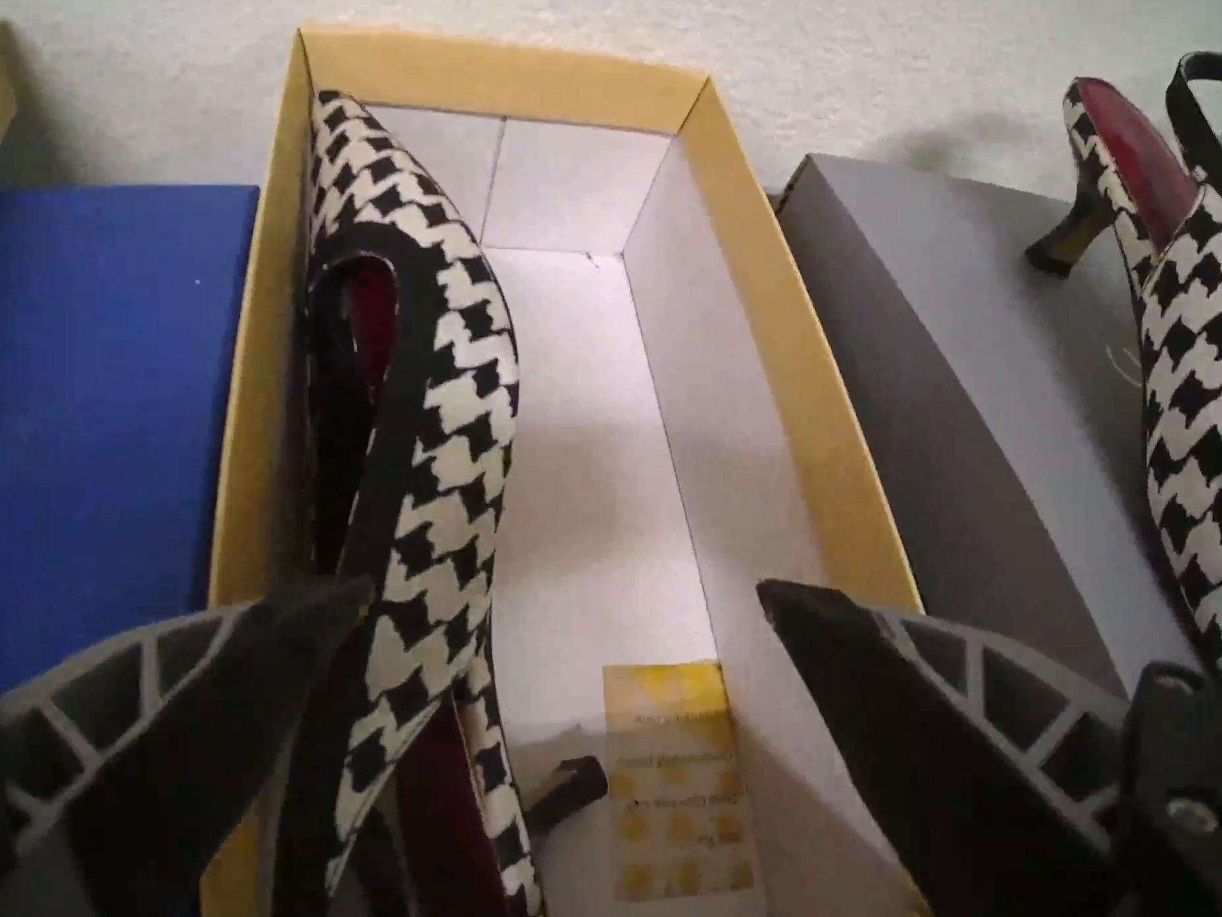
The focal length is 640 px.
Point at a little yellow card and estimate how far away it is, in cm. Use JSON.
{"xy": [675, 781], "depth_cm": 19.5}
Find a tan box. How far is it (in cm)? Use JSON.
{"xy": [803, 356], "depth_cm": 17.5}
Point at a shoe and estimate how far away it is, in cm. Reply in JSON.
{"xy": [449, 427], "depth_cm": 15.0}
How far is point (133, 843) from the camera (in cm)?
5.9
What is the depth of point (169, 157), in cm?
22.7
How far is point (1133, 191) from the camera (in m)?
0.156
